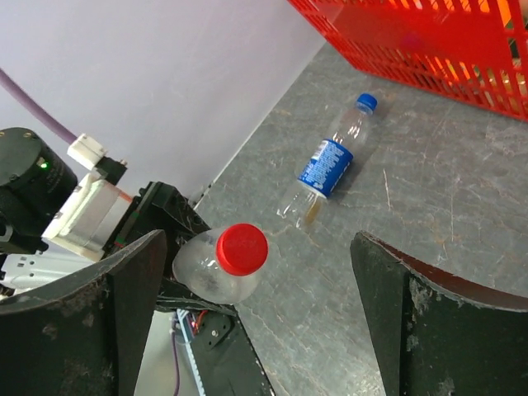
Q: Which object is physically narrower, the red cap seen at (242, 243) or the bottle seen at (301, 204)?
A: the red cap
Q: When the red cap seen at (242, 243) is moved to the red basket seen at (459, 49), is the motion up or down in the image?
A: up
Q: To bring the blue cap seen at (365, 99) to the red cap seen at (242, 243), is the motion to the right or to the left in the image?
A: left
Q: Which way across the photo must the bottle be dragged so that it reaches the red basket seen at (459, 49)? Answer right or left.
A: right
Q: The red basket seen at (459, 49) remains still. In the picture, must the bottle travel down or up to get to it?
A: up
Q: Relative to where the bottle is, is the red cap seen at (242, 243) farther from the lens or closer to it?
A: closer
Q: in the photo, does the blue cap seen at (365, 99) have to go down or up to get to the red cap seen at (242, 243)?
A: down
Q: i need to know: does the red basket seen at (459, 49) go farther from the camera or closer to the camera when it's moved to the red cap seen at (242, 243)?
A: closer
